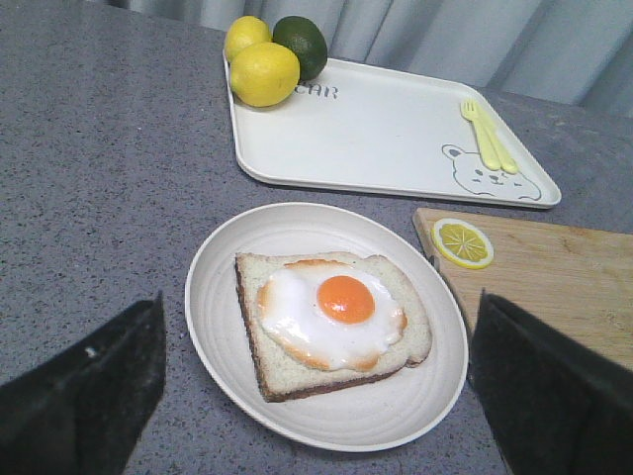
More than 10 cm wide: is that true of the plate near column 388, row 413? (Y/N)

Y

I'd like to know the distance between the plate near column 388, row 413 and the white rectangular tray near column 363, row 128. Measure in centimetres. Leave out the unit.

35.1

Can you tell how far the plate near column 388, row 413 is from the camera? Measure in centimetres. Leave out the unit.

30.8

